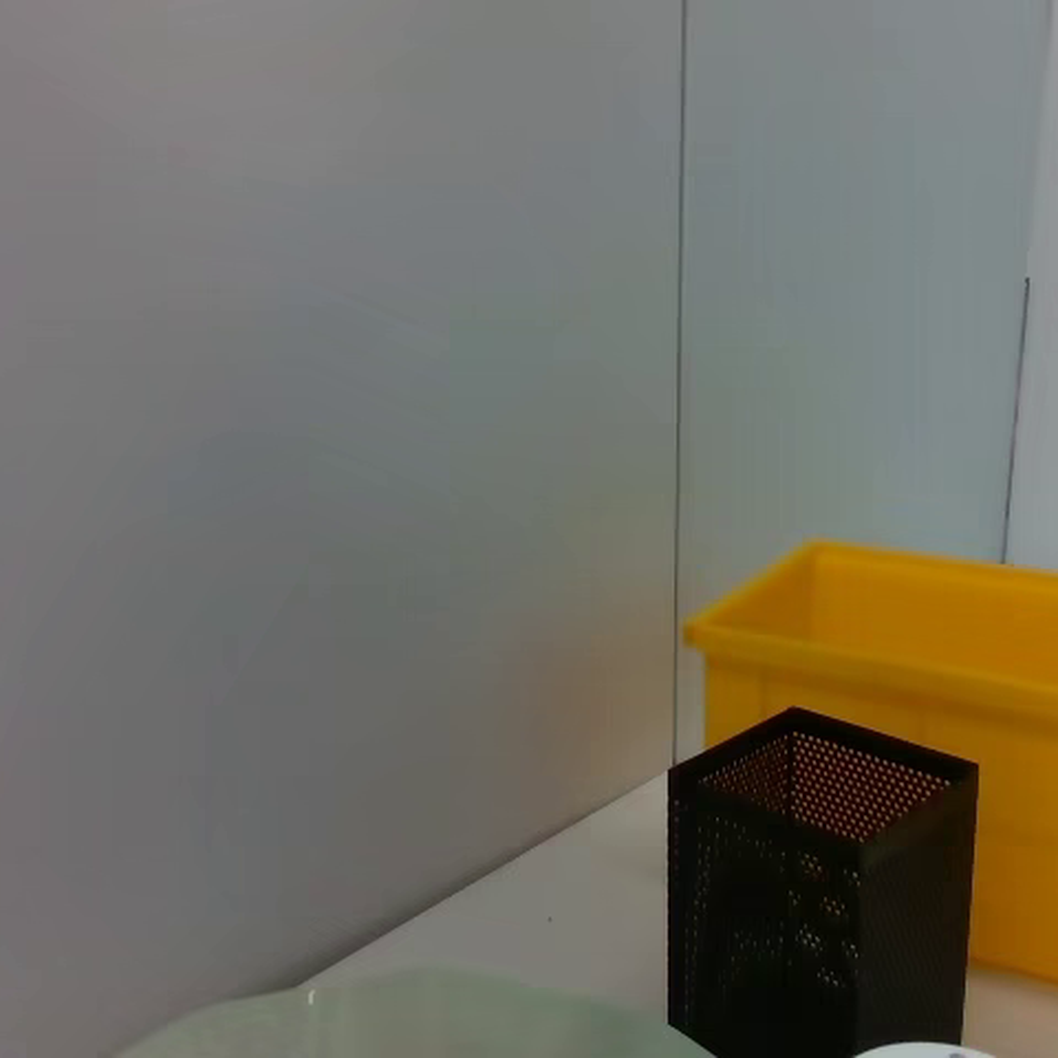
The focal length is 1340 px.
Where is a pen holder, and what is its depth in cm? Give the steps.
Position in the image: (823, 913)
Endpoints: (668, 882), (973, 882)
Size in the image = 973 − 668 = 305 px
Physical size ≈ 9.7 cm
Distance from the camera = focal length × physical size ÷ size in the image = 1340 × 9.7 ÷ 305 = 42.6 cm
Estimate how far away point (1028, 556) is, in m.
0.970
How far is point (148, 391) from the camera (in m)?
0.415
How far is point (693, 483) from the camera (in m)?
0.654
